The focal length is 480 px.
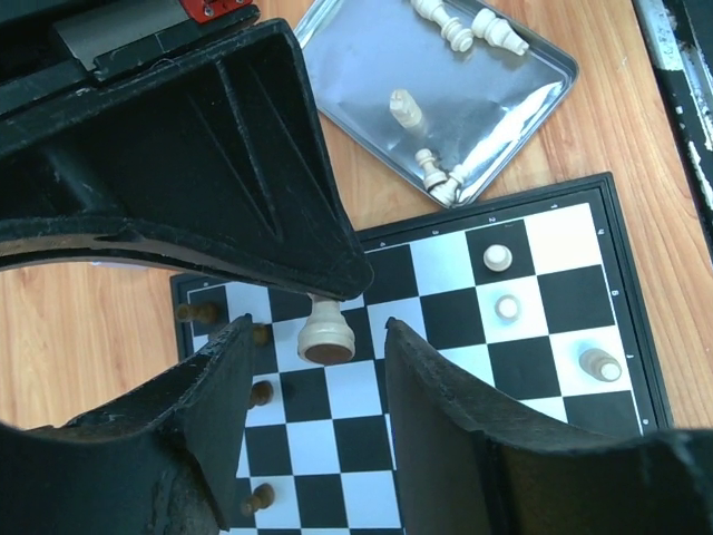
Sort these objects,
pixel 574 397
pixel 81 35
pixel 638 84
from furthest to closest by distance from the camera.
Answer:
pixel 638 84, pixel 574 397, pixel 81 35

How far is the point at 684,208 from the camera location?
29.1 cm

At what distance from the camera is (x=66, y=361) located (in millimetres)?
434

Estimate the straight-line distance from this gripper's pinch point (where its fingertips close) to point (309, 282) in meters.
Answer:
0.018

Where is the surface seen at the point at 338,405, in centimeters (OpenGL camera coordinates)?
(-1.3, -9.3, -32.4)

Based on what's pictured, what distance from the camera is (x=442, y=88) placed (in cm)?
34.0

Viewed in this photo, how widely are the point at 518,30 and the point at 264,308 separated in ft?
0.827

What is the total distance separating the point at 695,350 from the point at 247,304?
28.2cm

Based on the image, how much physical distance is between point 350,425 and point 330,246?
0.209 metres

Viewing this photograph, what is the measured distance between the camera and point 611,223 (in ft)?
0.923

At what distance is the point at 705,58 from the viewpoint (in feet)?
0.966

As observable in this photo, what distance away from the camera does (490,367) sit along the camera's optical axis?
29.6 cm

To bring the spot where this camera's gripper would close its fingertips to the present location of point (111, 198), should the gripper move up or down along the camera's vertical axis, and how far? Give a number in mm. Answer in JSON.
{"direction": "up", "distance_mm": 33}

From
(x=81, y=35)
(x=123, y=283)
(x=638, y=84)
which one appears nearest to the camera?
(x=81, y=35)

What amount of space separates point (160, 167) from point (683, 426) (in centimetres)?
30.9

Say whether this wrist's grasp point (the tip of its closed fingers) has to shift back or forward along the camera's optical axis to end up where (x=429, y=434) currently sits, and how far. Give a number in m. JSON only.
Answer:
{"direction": "back", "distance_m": 0.059}

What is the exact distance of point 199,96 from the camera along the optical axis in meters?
0.113

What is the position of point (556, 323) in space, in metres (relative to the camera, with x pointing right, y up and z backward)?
(0.115, -0.033, -0.287)

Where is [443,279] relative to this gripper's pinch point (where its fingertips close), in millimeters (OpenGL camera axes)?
(66, 11, -160)

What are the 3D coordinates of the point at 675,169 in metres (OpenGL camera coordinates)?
(0.187, 0.057, -0.294)

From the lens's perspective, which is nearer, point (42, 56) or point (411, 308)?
point (42, 56)

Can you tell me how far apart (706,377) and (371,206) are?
225 millimetres

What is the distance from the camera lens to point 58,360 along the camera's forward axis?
43.6 cm

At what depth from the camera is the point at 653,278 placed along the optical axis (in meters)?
0.292

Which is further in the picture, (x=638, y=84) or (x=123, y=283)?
(x=123, y=283)

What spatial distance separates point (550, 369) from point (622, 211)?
105 millimetres

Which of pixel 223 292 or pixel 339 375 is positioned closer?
pixel 339 375
